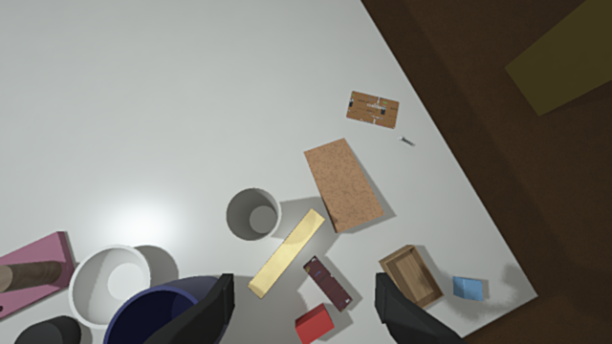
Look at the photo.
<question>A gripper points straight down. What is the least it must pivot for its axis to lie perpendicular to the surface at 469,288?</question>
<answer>0°</answer>
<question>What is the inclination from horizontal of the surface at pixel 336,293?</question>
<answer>0°</answer>
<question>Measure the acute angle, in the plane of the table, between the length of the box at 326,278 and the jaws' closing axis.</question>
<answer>49°</answer>
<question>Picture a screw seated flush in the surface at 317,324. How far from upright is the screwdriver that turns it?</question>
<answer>0°</answer>
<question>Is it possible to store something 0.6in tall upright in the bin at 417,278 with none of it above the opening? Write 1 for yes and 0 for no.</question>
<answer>1</answer>
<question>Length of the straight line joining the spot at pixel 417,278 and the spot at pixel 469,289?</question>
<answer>2.6in</answer>
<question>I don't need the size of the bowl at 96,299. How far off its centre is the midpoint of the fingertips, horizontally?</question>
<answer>9.8in</answer>
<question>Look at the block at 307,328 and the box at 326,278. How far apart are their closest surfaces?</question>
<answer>0.4in</answer>
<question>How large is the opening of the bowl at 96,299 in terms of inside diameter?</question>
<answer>3.7in</answer>
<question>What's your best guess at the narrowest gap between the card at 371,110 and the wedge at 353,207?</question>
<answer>1.5in</answer>
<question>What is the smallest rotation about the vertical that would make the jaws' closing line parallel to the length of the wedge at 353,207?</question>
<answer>69°</answer>
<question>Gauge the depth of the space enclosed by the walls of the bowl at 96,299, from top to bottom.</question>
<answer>1.2in</answer>
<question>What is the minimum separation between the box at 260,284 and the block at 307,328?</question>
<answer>2.2in</answer>
